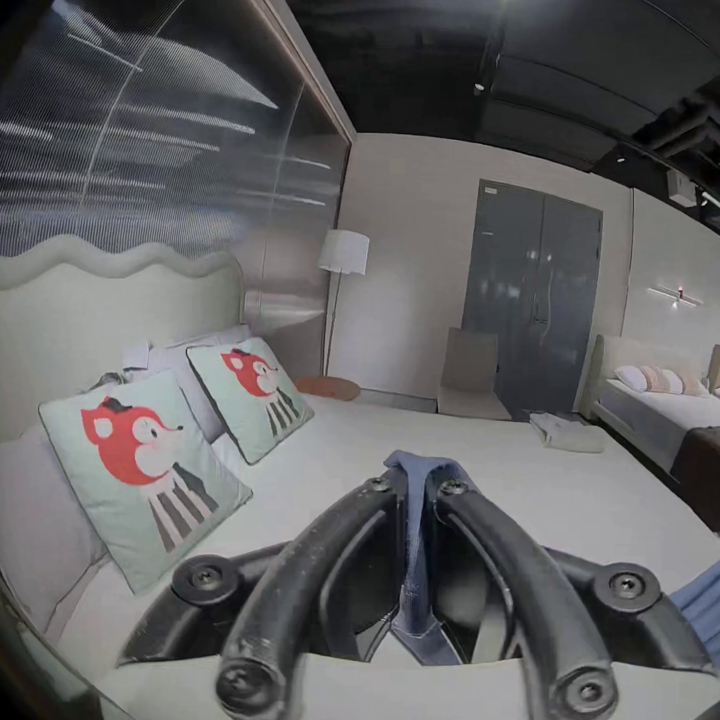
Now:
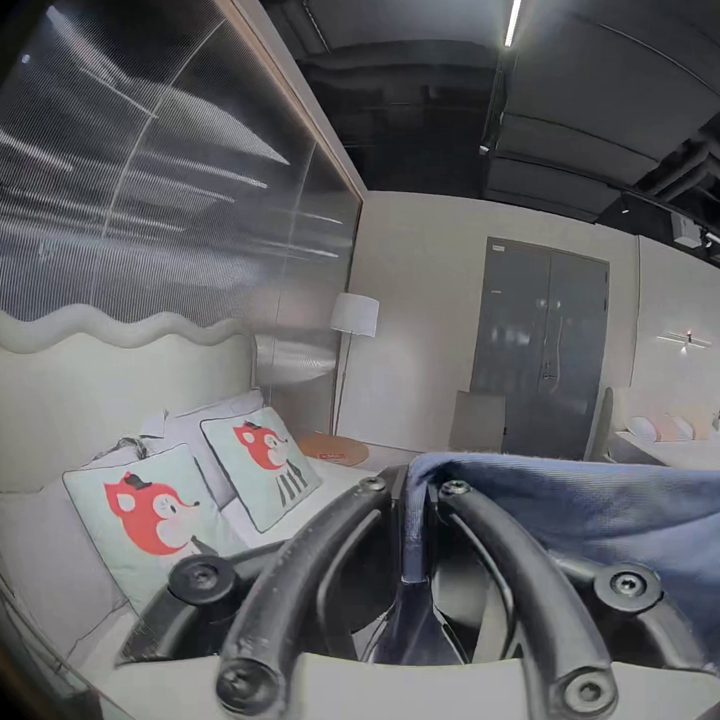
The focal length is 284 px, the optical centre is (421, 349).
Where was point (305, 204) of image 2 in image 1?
[292, 149]
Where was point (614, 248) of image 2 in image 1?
[608, 198]
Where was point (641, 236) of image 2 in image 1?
[636, 189]
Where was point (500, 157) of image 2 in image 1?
[495, 99]
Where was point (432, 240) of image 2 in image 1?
[423, 181]
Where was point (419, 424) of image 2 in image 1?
[410, 366]
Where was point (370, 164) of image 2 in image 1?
[360, 107]
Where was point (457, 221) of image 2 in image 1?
[449, 163]
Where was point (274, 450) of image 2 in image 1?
[263, 377]
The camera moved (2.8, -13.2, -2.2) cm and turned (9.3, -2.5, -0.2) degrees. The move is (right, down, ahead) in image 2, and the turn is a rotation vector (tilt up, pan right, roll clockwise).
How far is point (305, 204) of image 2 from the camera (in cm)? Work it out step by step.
In image 1: (292, 149)
Lens distortion: too large to triangulate
Depth by eye ~ 174.2 cm
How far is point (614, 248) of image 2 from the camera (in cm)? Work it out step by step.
In image 1: (608, 198)
Lens distortion: too large to triangulate
Depth by eye ~ 263.0 cm
